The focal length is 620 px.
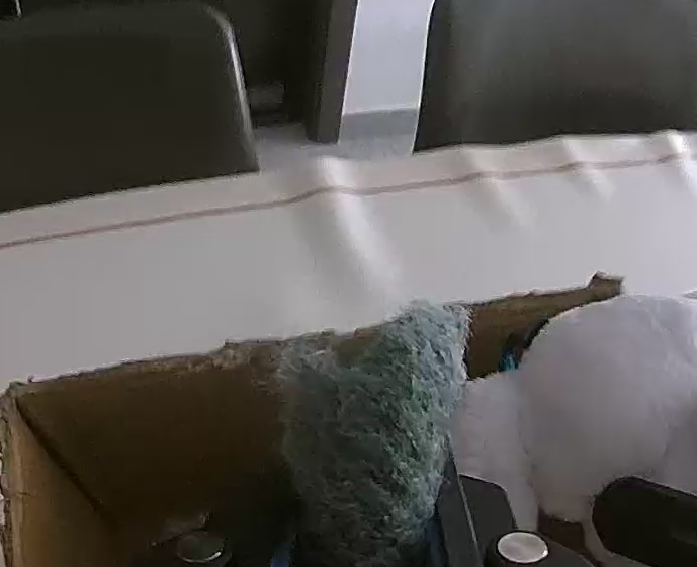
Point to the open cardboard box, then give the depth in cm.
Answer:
(128, 447), 21.3 cm

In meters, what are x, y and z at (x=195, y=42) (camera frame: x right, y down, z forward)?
(-0.104, -0.163, 0.391)

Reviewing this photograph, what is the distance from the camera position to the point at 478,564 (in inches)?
3.06

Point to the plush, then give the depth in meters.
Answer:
(665,386), 0.128 meters

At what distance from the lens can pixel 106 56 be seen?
377mm

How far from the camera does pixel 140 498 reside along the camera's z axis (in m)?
0.259

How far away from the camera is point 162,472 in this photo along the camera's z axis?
240 millimetres

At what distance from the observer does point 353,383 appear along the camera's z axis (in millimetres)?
93

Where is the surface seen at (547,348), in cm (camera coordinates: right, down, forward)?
(4.9, 1.6, 14.8)

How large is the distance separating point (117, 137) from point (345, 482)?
0.384 meters

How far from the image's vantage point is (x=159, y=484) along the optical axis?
25.0 centimetres

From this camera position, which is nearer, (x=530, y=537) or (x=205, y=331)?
(x=530, y=537)

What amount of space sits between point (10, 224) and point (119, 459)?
0.855 feet

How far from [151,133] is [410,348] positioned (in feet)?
1.213

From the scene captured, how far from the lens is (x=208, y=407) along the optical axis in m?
0.205

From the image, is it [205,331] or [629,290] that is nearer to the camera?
[205,331]

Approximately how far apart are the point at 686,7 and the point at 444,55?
31.1cm

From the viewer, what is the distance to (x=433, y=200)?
45.8 centimetres

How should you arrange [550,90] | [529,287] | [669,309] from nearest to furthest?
[669,309], [529,287], [550,90]

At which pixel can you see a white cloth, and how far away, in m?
[169, 254], 0.402 m
